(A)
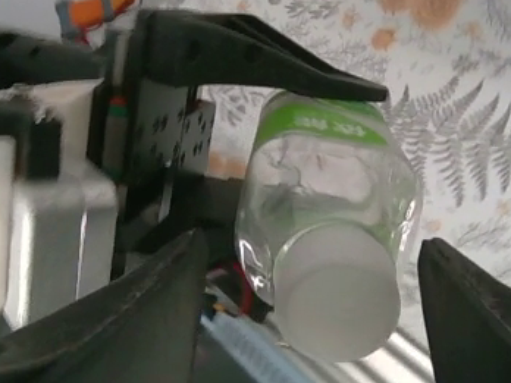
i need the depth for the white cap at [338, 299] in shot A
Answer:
14.0 cm
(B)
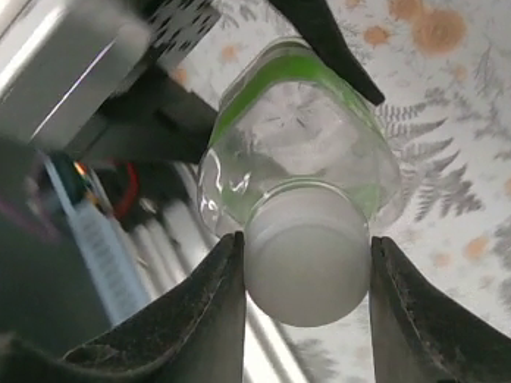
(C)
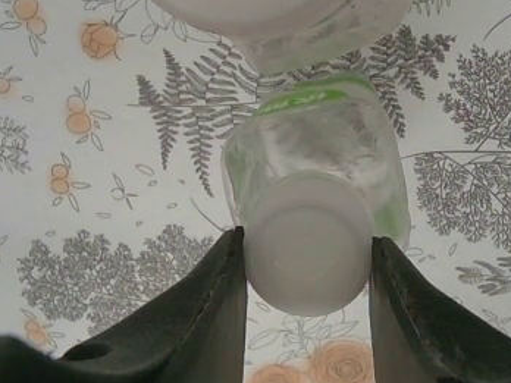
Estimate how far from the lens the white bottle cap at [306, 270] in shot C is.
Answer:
14.3 cm
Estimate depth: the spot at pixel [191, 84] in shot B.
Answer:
58.0 cm
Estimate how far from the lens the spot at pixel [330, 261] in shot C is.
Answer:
14.2 cm
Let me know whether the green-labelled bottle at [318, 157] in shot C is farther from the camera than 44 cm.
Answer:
nope
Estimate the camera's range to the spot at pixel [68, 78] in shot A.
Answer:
22.6 cm
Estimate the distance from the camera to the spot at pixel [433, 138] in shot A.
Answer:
46.3 cm
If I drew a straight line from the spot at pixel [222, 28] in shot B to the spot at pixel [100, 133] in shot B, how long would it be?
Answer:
40.7 cm
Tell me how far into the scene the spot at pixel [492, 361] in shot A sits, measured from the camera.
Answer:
8.5 cm
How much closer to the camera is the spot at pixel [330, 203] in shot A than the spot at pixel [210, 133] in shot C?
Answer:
13.5 cm
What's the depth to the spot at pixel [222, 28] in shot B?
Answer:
58.3 cm
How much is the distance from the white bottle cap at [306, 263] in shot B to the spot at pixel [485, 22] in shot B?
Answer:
41.8 cm
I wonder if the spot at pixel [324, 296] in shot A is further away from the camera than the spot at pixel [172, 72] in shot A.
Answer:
nope
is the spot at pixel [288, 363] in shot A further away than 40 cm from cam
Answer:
yep
